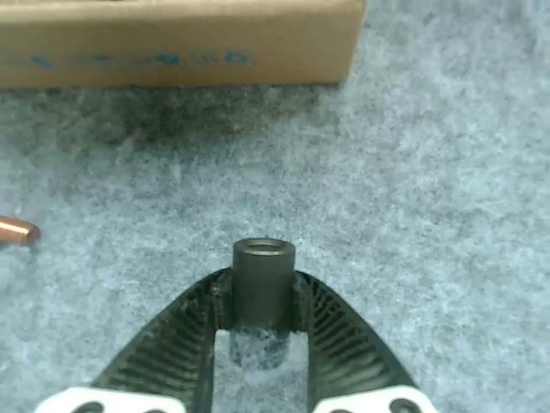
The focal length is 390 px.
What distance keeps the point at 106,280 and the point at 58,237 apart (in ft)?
0.087

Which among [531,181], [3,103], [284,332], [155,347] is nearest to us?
[155,347]

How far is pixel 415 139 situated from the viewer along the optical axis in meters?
0.141

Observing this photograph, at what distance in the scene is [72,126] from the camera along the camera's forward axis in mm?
158

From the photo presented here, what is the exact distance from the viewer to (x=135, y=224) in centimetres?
15.1

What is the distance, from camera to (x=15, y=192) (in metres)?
0.159

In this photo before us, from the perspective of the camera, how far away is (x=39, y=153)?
0.159 metres

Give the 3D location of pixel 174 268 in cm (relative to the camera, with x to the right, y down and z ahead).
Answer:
(-4.2, 2.3, 14.9)

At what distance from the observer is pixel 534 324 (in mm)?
132

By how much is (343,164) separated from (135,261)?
8.8 centimetres

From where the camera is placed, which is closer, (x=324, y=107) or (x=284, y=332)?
(x=284, y=332)

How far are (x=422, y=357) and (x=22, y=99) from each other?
18.7 cm

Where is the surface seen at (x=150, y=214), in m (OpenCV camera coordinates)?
(-0.052, 0.003, 0.151)

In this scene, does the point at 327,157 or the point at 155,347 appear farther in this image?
the point at 327,157

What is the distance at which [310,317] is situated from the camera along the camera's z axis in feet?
0.339

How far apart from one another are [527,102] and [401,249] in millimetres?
68

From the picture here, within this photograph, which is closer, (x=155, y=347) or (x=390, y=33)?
(x=155, y=347)

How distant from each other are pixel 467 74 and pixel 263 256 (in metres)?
0.100

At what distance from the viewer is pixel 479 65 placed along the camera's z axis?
0.140m

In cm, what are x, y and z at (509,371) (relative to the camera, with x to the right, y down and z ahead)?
(7.6, 5.6, 13.2)

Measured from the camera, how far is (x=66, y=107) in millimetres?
158

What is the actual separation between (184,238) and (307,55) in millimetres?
80

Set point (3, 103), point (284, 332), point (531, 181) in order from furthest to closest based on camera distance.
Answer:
point (3, 103) → point (531, 181) → point (284, 332)
